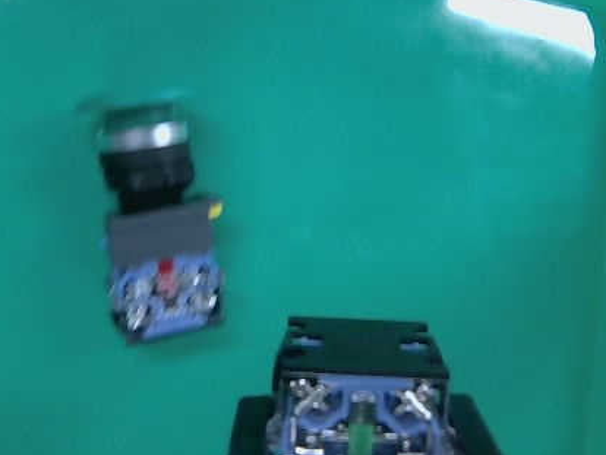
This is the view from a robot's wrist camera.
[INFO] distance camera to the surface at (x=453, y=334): 28 centimetres
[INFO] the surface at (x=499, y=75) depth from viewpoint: 28 centimetres
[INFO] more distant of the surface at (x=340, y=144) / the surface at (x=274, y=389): the surface at (x=340, y=144)
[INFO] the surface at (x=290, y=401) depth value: 14 centimetres
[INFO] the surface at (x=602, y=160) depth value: 29 centimetres
